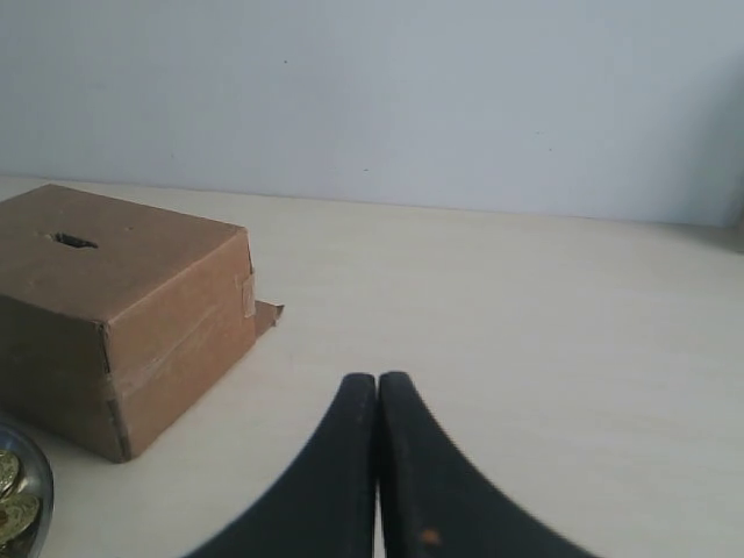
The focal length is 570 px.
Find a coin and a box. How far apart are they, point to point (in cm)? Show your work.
Coin: at (19, 508), depth ≈ 32.4 cm
Box: at (130, 310), depth ≈ 32.3 cm
Difference in the image plane ≈ 12.8 cm
Depth difference = 32.4 − 32.3 = 0.1 cm
Distance = √(difference in the image plane² + depth difference²) = √(12.8² + 0.1²) = 12.8 cm
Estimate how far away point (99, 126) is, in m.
0.71
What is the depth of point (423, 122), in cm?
63.9
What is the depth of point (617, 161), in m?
0.63
